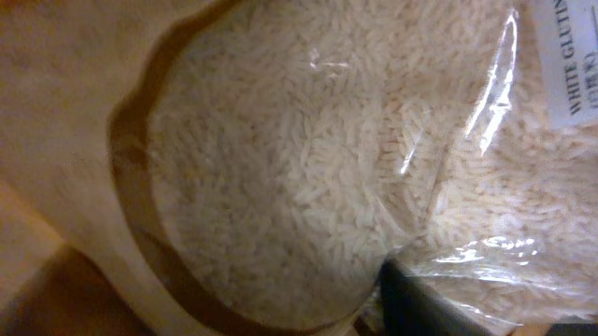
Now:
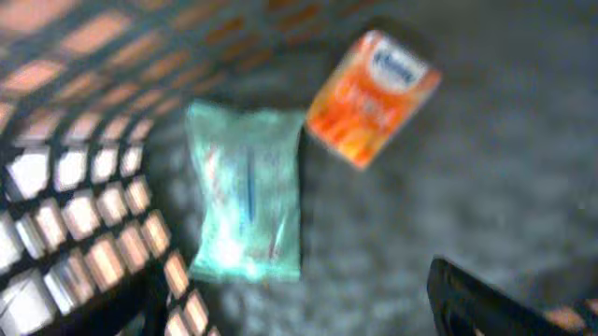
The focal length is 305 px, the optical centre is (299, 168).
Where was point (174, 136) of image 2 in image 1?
out of view
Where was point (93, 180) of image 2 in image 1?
out of view
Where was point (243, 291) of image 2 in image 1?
out of view
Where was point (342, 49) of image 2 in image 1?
out of view
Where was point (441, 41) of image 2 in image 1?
out of view
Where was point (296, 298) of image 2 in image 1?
out of view
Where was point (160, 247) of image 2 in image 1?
out of view
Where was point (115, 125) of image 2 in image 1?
out of view
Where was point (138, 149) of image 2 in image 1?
out of view
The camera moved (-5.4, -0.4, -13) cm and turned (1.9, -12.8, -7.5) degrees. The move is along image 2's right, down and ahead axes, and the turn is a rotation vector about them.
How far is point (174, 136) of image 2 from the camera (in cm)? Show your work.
Match in image 1: out of view, so can't triangulate
Estimated depth ≈ 23.5 cm
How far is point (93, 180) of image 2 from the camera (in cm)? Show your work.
Match in image 1: out of view, so can't triangulate
Estimated depth ≈ 19.2 cm
